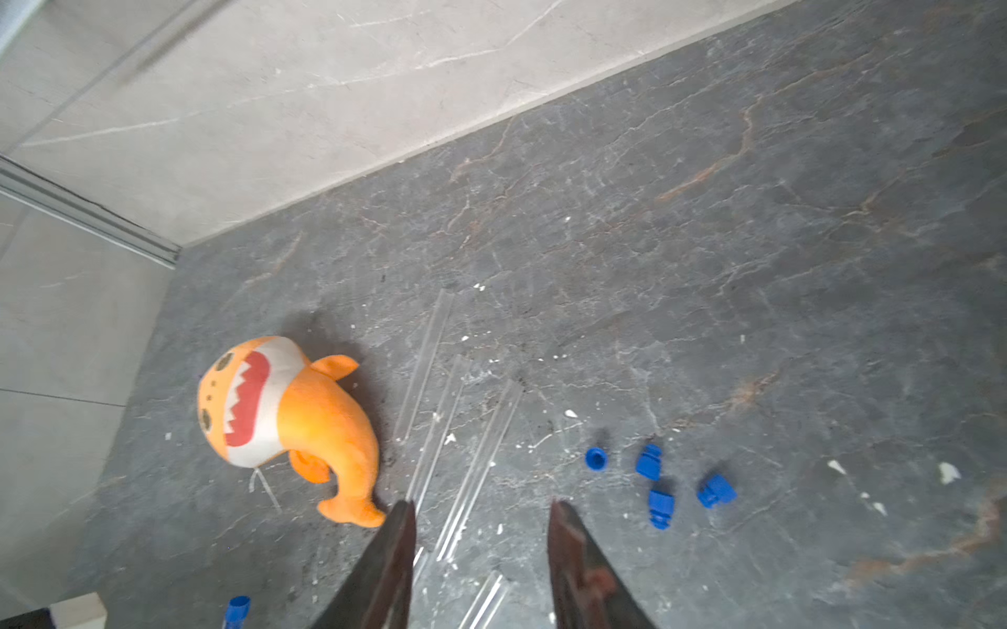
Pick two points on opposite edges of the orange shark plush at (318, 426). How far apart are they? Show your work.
Actual size ≈ 18.4 cm
Edge pixels: (212, 366), (377, 460)
Size in pixels = sqrt((377 - 212)^2 + (460 - 366)^2) = 190 px
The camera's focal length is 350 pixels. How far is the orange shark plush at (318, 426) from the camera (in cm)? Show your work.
Depth = focal length * actual size / size in pixels = 350 * 18.4 / 190 = 33.9 cm
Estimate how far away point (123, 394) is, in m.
0.61
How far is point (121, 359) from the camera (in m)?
0.61
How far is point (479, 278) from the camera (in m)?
0.36
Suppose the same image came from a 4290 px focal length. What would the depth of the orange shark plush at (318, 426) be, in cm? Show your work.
Depth = focal length * actual size / size in pixels = 4290 * 18.4 / 190 = 415.5 cm
